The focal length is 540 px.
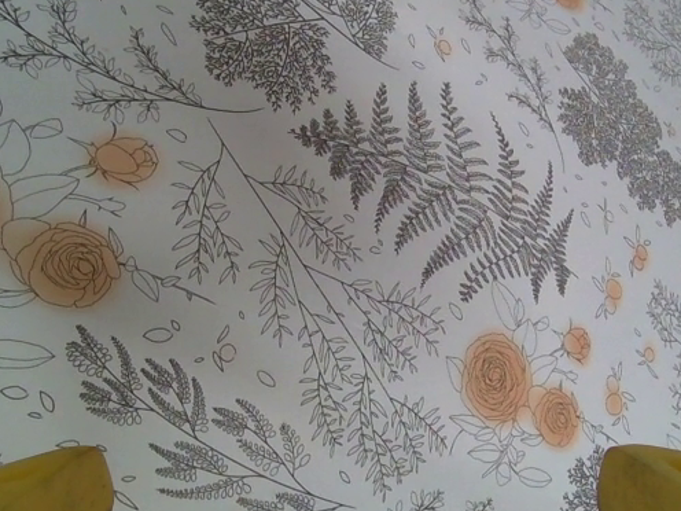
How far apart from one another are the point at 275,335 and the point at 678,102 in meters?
0.33

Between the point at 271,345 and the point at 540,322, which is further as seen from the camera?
the point at 540,322

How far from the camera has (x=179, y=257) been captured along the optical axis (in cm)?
18.5

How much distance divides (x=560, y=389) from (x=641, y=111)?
0.633ft

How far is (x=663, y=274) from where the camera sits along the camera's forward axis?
0.31 metres

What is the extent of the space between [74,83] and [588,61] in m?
0.28

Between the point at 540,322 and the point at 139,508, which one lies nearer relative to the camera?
the point at 139,508

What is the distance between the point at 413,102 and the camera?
0.25m

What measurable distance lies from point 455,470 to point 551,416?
0.06 metres

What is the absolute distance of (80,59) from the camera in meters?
0.18

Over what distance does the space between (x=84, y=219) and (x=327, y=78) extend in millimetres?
112

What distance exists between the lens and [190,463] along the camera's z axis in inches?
6.81

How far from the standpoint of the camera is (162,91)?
0.639 feet

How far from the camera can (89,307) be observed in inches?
6.69

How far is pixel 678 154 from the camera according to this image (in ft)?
1.12

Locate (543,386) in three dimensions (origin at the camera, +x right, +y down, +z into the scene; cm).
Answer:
(9.6, 6.2, 24.7)

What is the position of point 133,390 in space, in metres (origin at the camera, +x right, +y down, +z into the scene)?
(-0.065, 0.043, 0.170)

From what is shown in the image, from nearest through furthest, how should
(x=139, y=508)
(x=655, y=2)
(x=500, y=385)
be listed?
1. (x=139, y=508)
2. (x=500, y=385)
3. (x=655, y=2)

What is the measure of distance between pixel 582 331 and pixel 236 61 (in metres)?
0.21

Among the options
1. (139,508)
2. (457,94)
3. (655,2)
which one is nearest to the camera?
(139,508)

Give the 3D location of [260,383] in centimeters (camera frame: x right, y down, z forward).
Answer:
(-2.8, 4.5, 18.8)

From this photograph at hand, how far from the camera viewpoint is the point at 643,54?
0.34m
